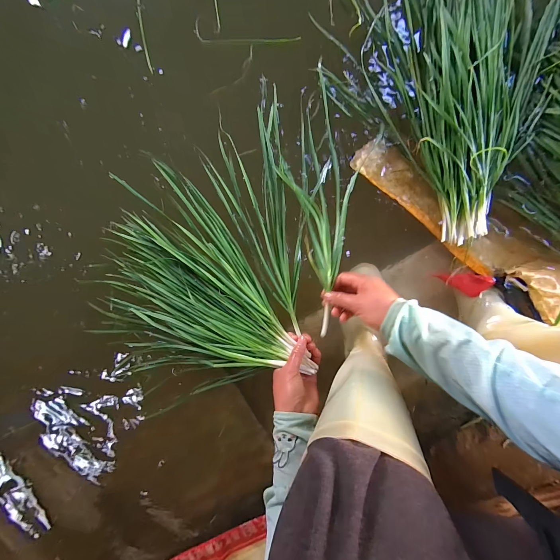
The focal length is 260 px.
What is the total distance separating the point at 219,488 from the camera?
593 millimetres

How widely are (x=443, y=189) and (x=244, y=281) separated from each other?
13.76 inches

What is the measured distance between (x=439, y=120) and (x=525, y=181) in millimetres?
159

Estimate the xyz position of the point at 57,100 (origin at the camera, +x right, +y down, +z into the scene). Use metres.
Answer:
(-0.434, -0.349, 0.514)

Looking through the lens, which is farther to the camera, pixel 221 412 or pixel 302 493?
pixel 221 412

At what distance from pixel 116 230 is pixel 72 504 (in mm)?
697

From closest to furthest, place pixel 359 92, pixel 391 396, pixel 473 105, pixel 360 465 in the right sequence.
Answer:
pixel 360 465 < pixel 391 396 < pixel 473 105 < pixel 359 92

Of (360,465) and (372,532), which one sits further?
(360,465)

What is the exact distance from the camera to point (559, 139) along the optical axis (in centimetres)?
37.6

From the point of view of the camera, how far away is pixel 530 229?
1.319ft

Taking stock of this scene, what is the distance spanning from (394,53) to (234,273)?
0.422m

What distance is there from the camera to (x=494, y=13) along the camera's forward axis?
369 mm

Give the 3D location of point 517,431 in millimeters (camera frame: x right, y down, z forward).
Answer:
(228, 145, 253)

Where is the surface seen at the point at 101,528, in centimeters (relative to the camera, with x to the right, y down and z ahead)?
(-45.1, 62.8, 66.5)

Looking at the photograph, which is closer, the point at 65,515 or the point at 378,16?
the point at 378,16

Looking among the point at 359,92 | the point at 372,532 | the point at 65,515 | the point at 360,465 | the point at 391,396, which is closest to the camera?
the point at 372,532

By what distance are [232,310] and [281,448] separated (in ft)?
0.724

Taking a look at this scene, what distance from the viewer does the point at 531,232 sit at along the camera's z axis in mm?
403

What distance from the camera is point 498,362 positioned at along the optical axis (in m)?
0.263

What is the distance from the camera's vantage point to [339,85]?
0.414 m

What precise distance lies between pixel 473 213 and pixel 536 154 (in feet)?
0.393

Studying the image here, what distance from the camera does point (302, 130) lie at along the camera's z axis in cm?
42.9

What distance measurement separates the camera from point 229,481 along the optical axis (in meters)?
0.591
